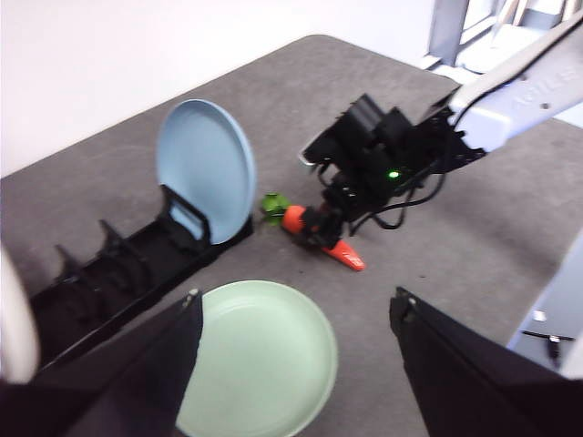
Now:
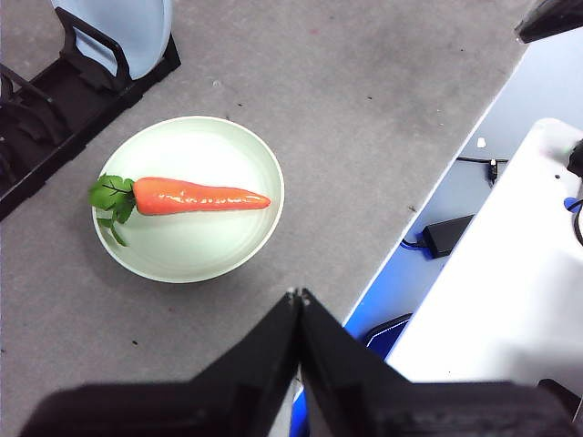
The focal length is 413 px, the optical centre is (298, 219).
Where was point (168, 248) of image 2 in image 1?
[219, 409]
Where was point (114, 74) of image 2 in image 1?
[198, 238]
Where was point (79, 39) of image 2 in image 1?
[174, 208]
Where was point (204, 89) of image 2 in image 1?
[271, 256]
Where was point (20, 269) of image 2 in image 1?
hidden
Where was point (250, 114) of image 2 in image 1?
[309, 281]
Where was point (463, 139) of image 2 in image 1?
[516, 327]
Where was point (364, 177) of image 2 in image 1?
hidden
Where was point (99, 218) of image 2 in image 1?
hidden
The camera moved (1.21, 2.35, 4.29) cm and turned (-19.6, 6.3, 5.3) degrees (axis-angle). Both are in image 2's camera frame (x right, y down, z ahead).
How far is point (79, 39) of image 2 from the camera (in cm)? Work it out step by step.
Match in image 1: (174, 208)
Lens distortion: small
Corrected for the turn = (174, 208) rotated by (19.6, -6.3, -5.3) degrees = (104, 71)
Disparity in y = 71 - 39 = 32 px
Pixels from centre = 71 - 219 = -148 px
Depth = (focal length * move down - pixels from centre * move ahead) / disparity = (413 * 2.35 - (-148) * 4.29) / 32 = (970.55 - (-634.92)) / 32 = 1605.47 / 32 = 50.2 cm
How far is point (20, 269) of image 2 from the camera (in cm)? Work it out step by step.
Match in image 1: hidden, so can't triangulate
Depth ≈ 43.1 cm
